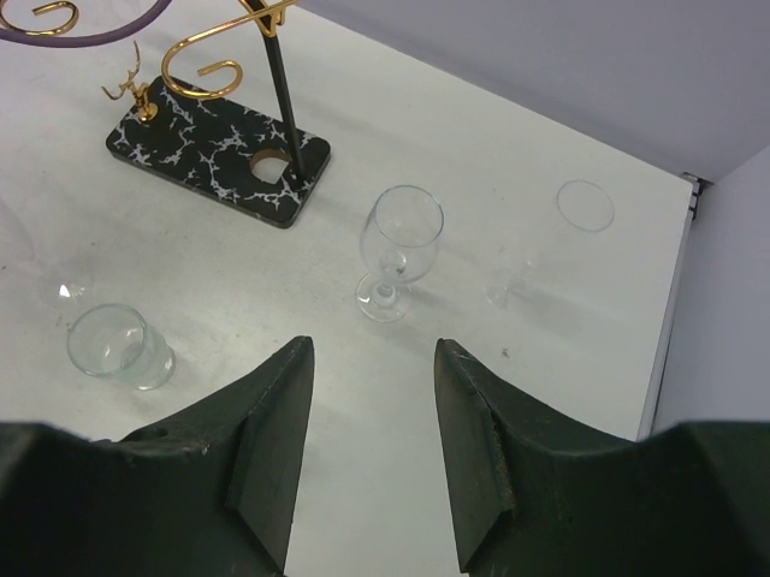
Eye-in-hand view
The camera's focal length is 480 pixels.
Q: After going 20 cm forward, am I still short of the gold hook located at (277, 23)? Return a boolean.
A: True
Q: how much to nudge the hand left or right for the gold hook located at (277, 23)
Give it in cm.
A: Left 8.4 cm
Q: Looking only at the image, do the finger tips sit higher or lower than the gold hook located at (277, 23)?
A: Lower
